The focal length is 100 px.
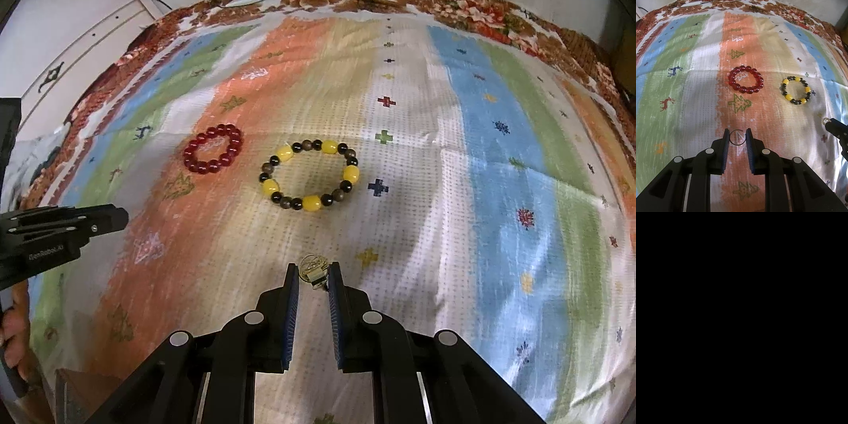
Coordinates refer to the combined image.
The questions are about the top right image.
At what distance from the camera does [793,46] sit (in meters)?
0.29

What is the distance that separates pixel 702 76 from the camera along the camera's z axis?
19.3 cm

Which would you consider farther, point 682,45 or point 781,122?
point 682,45

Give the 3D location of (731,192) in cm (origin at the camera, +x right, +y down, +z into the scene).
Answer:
(-1.5, 13.3, 11.8)

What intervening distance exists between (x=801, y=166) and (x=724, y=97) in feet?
0.51

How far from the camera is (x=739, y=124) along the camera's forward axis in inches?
6.57

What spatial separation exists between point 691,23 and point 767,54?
337mm

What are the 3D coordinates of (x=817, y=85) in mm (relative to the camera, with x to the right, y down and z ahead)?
(210, -58, 231)

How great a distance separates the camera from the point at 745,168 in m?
0.14

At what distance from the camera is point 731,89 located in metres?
0.19

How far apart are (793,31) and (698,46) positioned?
449 millimetres

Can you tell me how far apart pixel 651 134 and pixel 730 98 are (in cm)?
16.6

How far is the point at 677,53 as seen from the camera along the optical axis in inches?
8.28

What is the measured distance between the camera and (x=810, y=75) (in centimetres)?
24.0

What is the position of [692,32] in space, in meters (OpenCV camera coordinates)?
(-0.162, -0.248, 0.256)

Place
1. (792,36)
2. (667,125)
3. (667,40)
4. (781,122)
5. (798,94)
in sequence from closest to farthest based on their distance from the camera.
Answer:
(667,125), (781,122), (798,94), (667,40), (792,36)

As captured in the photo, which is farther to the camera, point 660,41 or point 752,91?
point 660,41

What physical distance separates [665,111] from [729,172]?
152 mm

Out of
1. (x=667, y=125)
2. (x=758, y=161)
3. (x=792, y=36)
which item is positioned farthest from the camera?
(x=792, y=36)

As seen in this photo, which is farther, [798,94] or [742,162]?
[798,94]

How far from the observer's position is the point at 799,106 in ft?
0.65

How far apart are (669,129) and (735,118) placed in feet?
0.38

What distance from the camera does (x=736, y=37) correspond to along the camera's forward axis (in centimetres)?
25.9
